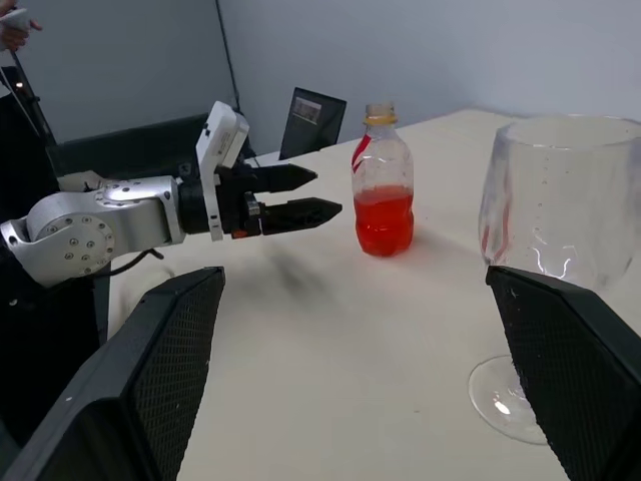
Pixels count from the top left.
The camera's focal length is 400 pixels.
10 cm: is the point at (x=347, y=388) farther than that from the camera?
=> yes
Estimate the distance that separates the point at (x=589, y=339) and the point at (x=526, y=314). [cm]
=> Around 2.0 cm, point to point.
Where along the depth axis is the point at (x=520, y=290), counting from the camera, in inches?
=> It's 3.5 in away.
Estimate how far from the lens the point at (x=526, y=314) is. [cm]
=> Maybe 8.6 cm.
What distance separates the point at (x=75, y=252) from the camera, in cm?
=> It's roughly 32.2 cm from the lens.
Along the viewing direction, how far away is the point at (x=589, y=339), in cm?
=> It's roughly 6.6 cm from the lens.
